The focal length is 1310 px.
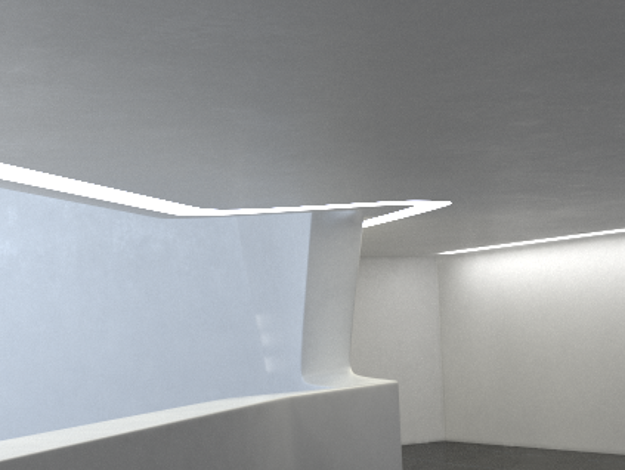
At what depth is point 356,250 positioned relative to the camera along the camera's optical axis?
1757cm

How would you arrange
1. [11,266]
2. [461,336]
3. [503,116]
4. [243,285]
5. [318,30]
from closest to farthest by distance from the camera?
[318,30]
[503,116]
[243,285]
[11,266]
[461,336]

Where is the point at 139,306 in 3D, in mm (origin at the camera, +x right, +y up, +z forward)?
(-2907, -1216, 22200)

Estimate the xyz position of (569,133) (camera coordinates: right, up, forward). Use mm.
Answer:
(2109, 827, 10772)

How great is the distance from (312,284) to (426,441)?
9983 mm

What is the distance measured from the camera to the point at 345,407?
620 inches

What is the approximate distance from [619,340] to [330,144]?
1369 centimetres

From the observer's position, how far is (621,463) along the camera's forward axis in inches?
832

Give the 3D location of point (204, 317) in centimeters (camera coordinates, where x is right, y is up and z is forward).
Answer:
(-175, -134, 2139)

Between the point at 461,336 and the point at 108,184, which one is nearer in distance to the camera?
the point at 108,184

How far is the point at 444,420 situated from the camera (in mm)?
27087

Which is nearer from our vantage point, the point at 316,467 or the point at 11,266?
the point at 316,467

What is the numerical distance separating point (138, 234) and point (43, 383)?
3.48 meters

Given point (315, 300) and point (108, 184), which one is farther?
point (315, 300)

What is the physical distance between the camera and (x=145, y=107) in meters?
8.17

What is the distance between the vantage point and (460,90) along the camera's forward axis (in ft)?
27.6

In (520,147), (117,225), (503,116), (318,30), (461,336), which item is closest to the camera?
(318,30)

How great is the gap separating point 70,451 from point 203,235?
1216 centimetres

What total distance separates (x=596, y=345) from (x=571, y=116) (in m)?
13.9

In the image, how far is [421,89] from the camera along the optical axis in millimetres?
8259

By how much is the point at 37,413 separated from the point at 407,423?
7.56 m

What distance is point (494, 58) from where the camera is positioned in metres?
7.49

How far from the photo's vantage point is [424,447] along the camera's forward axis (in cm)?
2587
